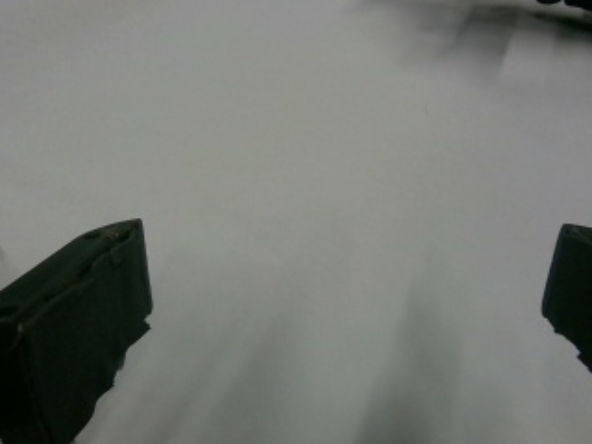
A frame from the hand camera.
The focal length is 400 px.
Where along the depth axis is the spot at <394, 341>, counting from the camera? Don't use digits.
five inches
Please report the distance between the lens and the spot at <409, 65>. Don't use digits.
eleven inches
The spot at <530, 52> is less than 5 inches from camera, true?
no
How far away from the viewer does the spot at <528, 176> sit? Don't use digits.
eight inches
